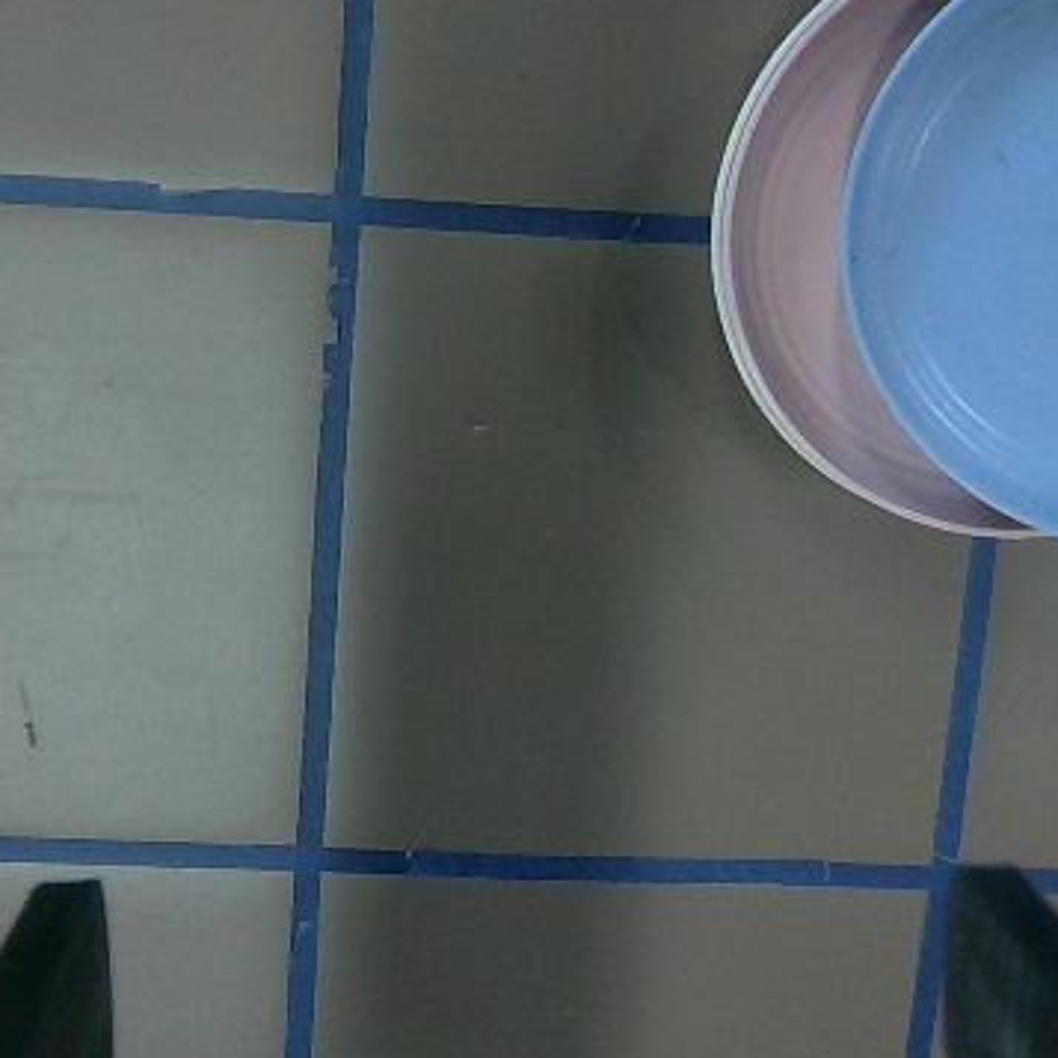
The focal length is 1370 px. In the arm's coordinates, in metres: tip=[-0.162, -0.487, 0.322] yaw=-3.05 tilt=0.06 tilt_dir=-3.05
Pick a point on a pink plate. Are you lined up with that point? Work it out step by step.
Pink plate: at (795, 131)
Where the gripper would land: (401, 469)
Offset right in the picture: about 0.135 m
Offset up in the picture: about 0.115 m
Picture right, in the arm's axes = (cos(yaw), sin(yaw)) = (cos(-3.05), sin(-3.05)) = (-0.996, -0.091)
Picture up, in the arm's axes = (-sin(yaw), cos(yaw)) = (0.091, -0.996)
Move = offset right * picture right + offset up * picture up = 0.135 * (-0.996, -0.091) + 0.115 * (0.091, -0.996) = (-0.124, -0.127) m
Goal = tip + move = (-0.162, -0.487) + (-0.124, -0.127) = (-0.286, -0.614) m
Distance to move = sqrt((-0.124)^2 + (-0.127)^2) = 0.177 m
Lined up (within 0.02 m)? 0.177 >= 0.02, so no
